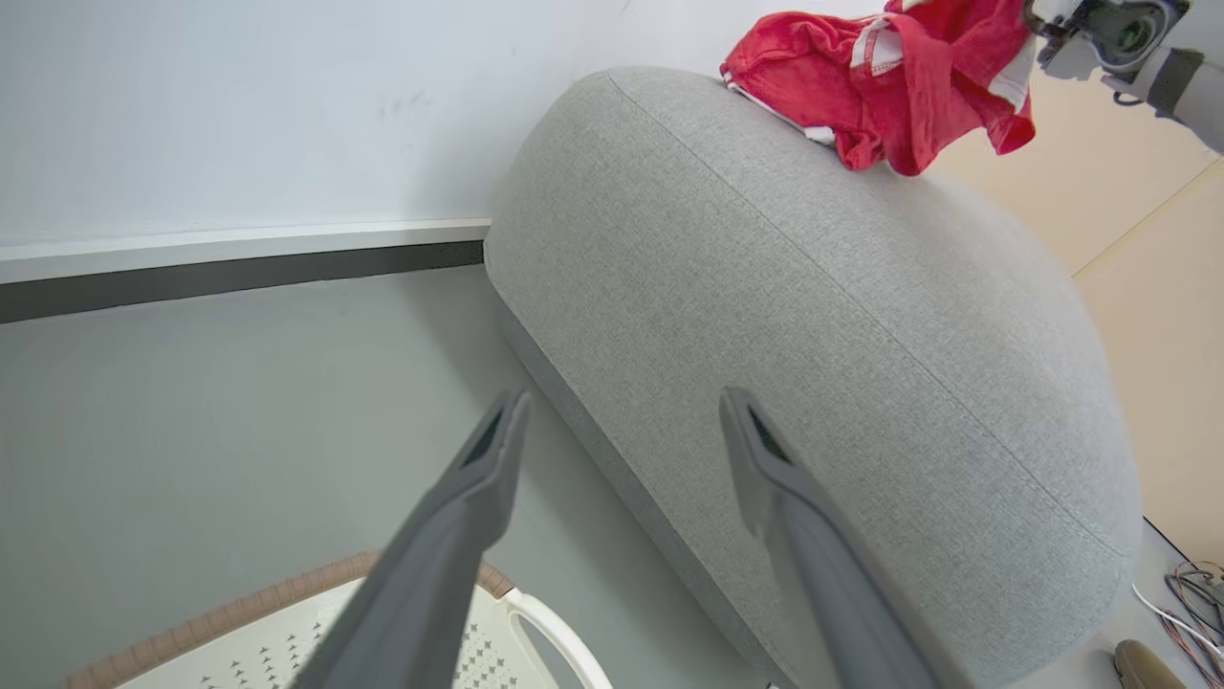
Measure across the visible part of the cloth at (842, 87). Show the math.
True span ≈ 21.2 cm
Endpoints: (730, 87), (1027, 87)
Span in the image = 1027 − 730 = 297 px
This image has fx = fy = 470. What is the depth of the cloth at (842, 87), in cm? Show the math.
Depth = focal length × true span ÷ span in the image = 470 × 21.2 ÷ 297 = 33.5 cm
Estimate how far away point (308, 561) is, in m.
0.33
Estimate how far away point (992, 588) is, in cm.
24.2
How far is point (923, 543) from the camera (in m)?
0.25
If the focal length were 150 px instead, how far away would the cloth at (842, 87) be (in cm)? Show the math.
Depth = focal length × true span ÷ span in the image = 150 × 21.2 ÷ 297 = 10.7 cm
